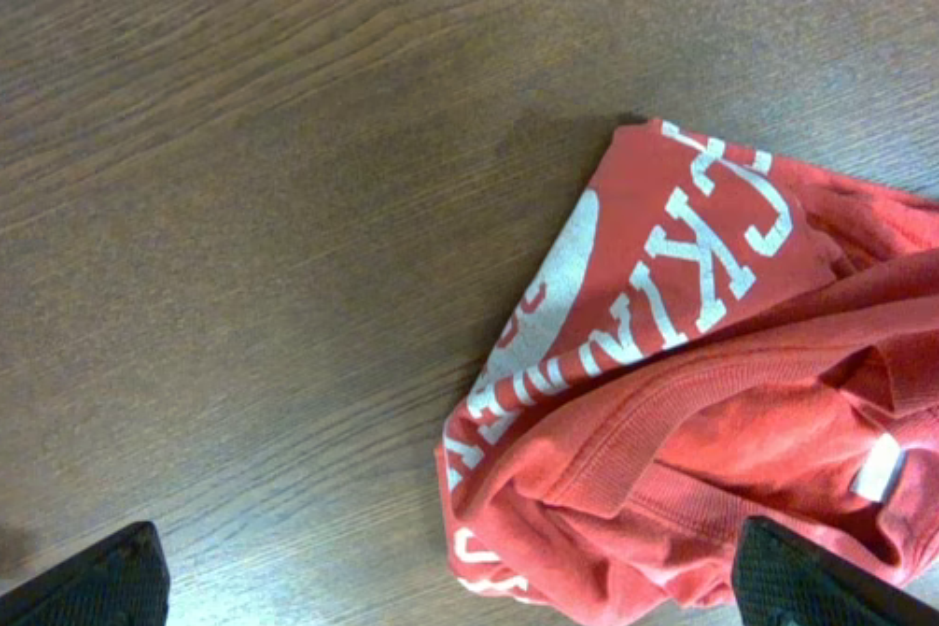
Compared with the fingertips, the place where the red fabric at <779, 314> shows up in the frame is higher.
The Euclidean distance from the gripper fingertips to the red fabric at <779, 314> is 15.7 centimetres.
